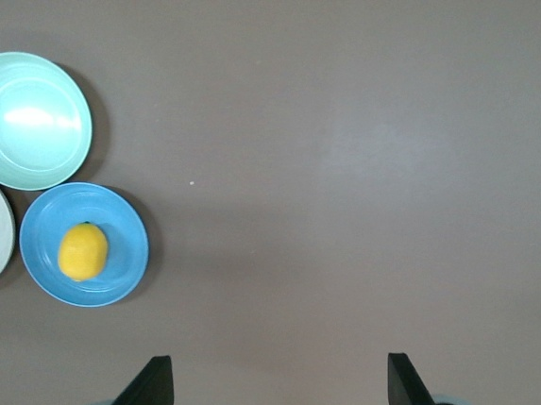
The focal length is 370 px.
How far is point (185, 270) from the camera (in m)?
0.598
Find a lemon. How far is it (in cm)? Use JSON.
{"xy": [82, 249], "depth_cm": 53.0}
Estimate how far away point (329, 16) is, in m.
0.542
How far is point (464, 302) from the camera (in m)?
0.607
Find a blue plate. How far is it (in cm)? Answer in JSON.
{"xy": [68, 205], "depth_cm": 57.1}
